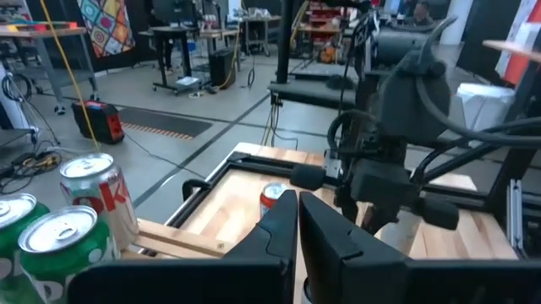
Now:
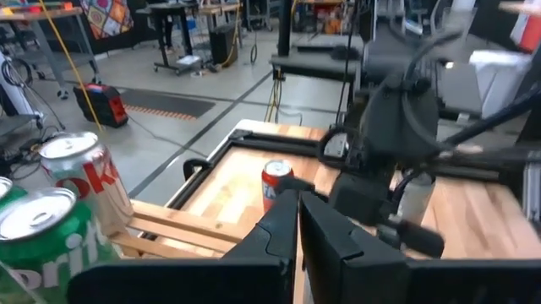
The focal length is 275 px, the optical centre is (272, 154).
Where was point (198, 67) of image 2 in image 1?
[196, 88]
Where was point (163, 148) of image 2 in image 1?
[158, 166]
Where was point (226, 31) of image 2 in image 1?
[225, 55]
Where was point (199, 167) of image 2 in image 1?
[198, 188]
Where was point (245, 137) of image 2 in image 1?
[243, 159]
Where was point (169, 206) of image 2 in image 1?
[168, 225]
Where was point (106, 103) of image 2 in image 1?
[104, 120]
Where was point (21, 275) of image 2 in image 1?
[45, 287]
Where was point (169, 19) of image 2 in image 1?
[170, 41]
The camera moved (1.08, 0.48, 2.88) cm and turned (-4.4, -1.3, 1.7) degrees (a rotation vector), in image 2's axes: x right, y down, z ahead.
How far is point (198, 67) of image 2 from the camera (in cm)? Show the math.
Match in image 1: (196, 88)
Lens distortion: small
Corrected for the turn = (196, 88) rotated by (4.4, 1.3, -1.7) degrees = (199, 68)
Parallax in x = 199 - 198 = 1 px, too small to triangulate
Depth by eye ≈ 434.4 cm
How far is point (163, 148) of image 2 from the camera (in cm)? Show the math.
Match in image 1: (158, 166)
Lens distortion: small
Corrected for the turn = (158, 166) rotated by (4.4, 1.3, -1.7) degrees = (165, 148)
Parallax in x = 165 - 163 = 2 px, too small to triangulate
Depth by eye ≈ 244.1 cm
